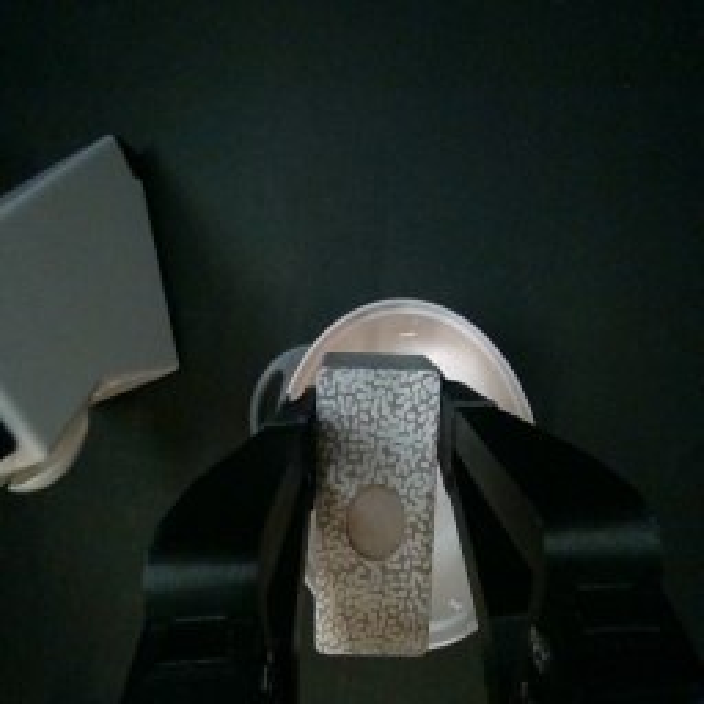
Which object has the greater depth, the point at (644, 177) or the rice at (383, 512)?
Answer: The more distant is the point at (644, 177).
Can you tell if the point at (81, 138) is more than 17 cm away from the camera? Yes or no?
Answer: Yes
Checking: how far is the point at (477, 559) from my camera right now? Measure in centimetres. Roughly is fine.
Answer: It's 11 cm away.
Estimate the real-world distance between the rice at (383, 512) and the point at (644, 177). Measure in centimetres. Roughly is fine.
Answer: approx 18 cm
